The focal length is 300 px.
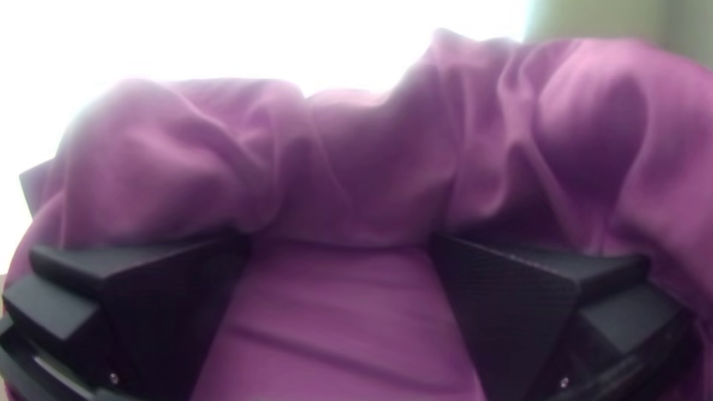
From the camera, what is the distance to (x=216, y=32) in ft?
1.004

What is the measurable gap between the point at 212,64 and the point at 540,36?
569 mm

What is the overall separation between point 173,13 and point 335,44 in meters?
0.233

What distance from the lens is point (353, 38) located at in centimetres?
36.4

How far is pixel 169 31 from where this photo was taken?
282 mm

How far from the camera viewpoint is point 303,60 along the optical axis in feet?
1.210

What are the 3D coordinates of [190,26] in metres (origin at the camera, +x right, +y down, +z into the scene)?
(-0.217, -0.221, 0.288)

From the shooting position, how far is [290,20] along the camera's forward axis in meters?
0.324

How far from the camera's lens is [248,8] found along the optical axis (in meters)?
0.297

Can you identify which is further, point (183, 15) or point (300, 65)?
point (300, 65)

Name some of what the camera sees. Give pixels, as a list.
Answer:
- maroon garment (334, 338)

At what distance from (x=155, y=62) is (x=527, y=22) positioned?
615 millimetres

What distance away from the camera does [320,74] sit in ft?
1.280

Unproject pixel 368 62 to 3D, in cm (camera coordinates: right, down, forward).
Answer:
(1.9, -20.0, 39.5)

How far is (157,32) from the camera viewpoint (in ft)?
0.903

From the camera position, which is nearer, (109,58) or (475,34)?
(109,58)

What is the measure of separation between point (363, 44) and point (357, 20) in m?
0.039
